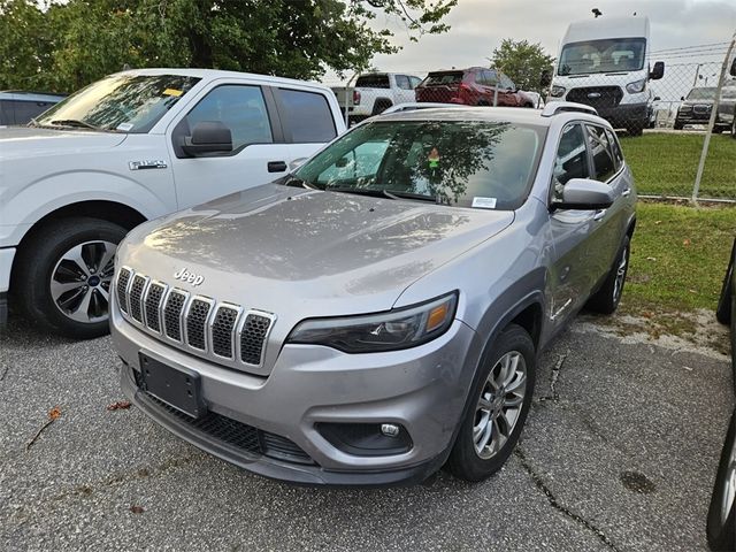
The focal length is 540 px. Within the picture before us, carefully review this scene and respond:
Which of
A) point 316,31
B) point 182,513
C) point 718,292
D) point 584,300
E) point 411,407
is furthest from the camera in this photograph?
point 316,31

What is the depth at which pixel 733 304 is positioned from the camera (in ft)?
11.8

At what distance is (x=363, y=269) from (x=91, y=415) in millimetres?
1915

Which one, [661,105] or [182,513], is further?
[661,105]

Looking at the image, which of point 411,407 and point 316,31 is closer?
point 411,407

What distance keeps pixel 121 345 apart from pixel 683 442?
9.53 ft

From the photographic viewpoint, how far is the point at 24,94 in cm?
783

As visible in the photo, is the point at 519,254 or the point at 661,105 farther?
the point at 661,105

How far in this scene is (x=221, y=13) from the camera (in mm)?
10336

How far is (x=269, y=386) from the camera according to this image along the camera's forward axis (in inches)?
74.7

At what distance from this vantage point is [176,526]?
2.21 m

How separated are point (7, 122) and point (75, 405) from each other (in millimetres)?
6357

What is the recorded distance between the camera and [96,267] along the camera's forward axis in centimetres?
382

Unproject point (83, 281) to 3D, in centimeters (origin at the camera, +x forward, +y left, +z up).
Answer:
(377, 200, -4)

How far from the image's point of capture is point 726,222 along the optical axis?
6738mm

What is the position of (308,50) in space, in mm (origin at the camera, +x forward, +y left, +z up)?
(12375, 1365, 5208)

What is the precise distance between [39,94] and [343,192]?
283 inches

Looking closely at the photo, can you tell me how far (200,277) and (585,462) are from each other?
2.06m

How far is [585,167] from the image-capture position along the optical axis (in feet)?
11.6

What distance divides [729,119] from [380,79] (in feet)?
34.8

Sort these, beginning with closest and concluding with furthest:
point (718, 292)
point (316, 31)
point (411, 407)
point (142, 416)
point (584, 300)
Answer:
point (411, 407), point (142, 416), point (584, 300), point (718, 292), point (316, 31)

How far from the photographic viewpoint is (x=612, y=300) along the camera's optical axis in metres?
4.56

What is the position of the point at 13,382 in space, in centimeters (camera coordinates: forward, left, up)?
(327, 216, -65)
